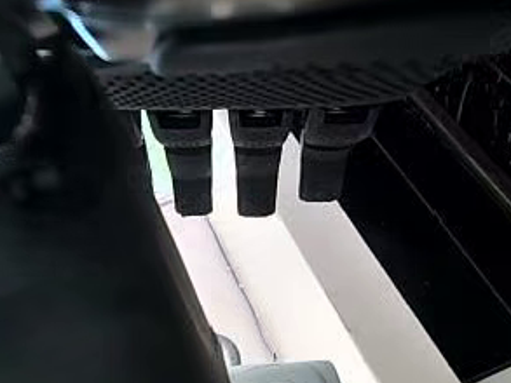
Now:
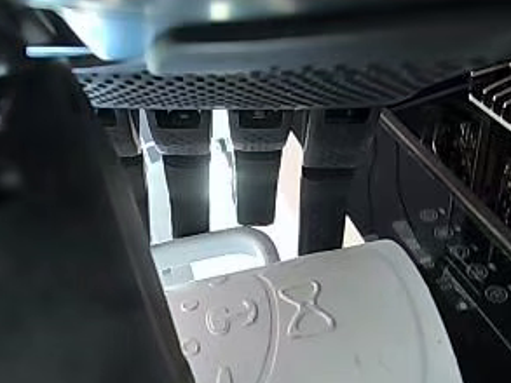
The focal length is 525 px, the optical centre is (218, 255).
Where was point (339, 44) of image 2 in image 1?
on the gripper
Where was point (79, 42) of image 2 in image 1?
on the gripper
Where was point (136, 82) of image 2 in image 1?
on the gripper
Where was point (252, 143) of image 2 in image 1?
on the gripper
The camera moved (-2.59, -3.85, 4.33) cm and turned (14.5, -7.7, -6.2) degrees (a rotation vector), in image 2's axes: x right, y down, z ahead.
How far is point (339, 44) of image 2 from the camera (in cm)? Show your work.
In image 1: it moves with the camera, so can't triangulate
Depth by eye ~ 5.5 cm
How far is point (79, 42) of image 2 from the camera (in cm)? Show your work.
In image 1: it moves with the camera, so can't triangulate
Depth by eye ~ 6.7 cm
